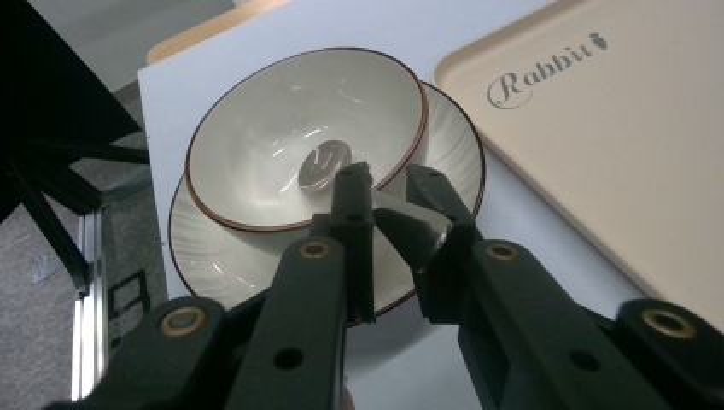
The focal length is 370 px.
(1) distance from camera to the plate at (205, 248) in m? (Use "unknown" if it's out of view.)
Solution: 0.207
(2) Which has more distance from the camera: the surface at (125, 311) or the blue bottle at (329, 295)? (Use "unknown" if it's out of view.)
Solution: unknown
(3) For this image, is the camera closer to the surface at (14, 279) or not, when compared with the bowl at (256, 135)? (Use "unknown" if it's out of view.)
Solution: No
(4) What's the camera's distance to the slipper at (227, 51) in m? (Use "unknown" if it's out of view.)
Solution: unknown
